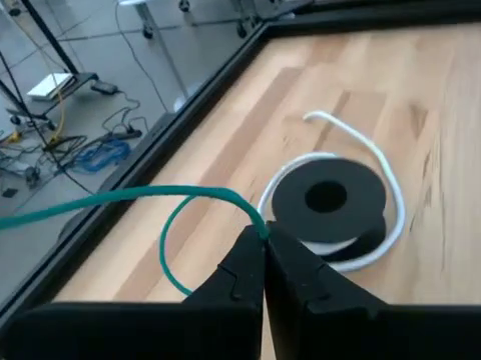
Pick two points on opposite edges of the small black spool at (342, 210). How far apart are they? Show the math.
True size: about 6.3 cm
Edge pixels: (273, 210), (383, 210)
Size in pixels = 383 - 273 = 110 px
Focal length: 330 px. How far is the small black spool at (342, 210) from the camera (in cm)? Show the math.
Depth = focal length * true size / size in pixels = 330 * 6.3 / 110 = 18.9 cm
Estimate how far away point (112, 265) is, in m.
0.257
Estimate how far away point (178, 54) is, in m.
2.547
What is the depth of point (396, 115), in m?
0.273
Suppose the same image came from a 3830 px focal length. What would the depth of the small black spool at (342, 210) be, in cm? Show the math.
Depth = focal length * true size / size in pixels = 3830 * 6.3 / 110 = 219.4 cm
